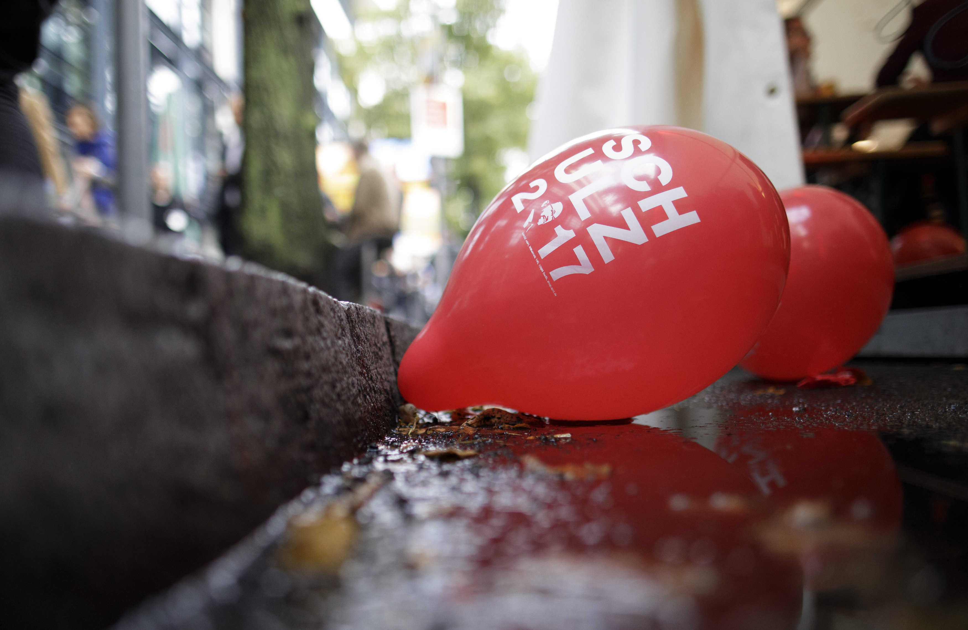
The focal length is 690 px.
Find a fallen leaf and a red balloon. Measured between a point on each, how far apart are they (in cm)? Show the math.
Fallen leaf: pixel (326, 531), depth ≈ 32.6 cm
Red balloon: pixel (607, 281), depth ≈ 46.2 cm
Gap in the image plane ≈ 20.1 cm
Depth gap = 46.2 - 32.6 = 13.6 cm
Straight-line distance = sqrt(gap in the image plane^2 + depth gap^2) = sqrt(20.1^2 + 13.6^2) = 24.3 cm
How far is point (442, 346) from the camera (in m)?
0.505
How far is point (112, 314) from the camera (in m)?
0.282
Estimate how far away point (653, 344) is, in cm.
47.2
